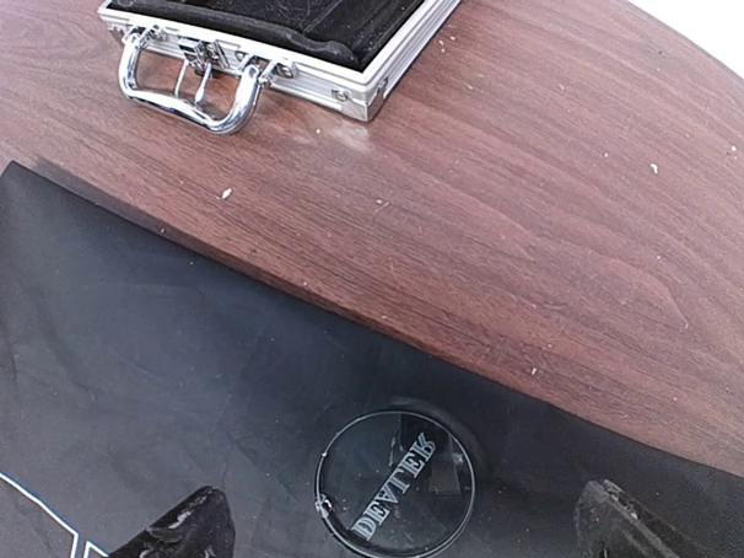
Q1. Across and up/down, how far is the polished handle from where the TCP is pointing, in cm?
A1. About 6.9 centimetres left and 11.0 centimetres up.

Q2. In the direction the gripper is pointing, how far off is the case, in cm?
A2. Roughly 12.5 centimetres ahead of the tips.

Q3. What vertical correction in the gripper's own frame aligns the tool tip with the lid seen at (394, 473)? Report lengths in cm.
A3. Shift 3.5 centimetres down.

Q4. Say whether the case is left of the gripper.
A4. yes

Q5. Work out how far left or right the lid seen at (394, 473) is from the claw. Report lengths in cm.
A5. Roughly 0.3 centimetres left.

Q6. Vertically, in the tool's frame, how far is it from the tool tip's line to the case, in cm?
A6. Nudge it 11.8 centimetres up.

